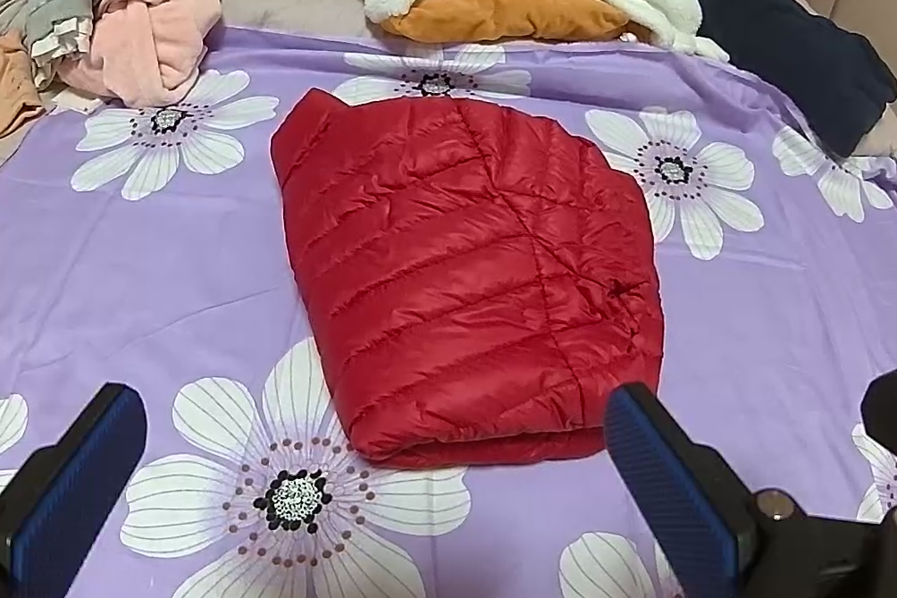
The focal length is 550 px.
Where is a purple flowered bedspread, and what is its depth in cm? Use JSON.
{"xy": [272, 597], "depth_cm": 29.5}
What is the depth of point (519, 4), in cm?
60.7
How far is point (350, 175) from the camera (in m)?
0.403
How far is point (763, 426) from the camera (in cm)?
36.2
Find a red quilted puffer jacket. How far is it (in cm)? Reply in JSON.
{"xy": [471, 254], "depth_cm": 34.3}
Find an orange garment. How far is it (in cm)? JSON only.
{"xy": [556, 7], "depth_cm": 60.4}
